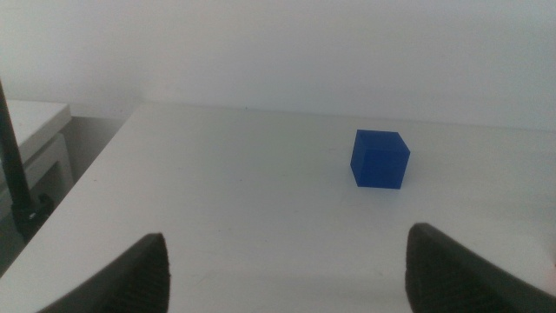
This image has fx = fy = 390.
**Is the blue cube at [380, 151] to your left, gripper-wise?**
Nope

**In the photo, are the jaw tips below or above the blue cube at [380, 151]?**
Below

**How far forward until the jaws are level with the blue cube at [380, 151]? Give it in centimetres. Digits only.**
30.7

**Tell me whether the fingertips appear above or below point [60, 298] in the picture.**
Above

